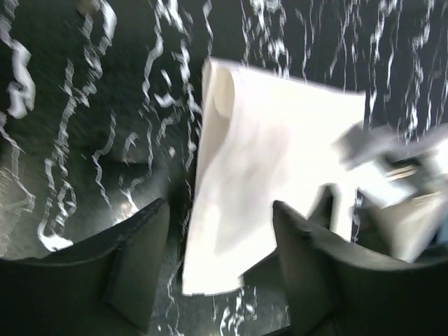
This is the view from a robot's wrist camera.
**Could you tell me how far to the left or right the cream off-white cloth napkin located at (271, 127) is from the fingers?**
right: 2.1 inches

**Could you estimate how far the cream off-white cloth napkin located at (271, 127) is from the camera?**
12.4 inches

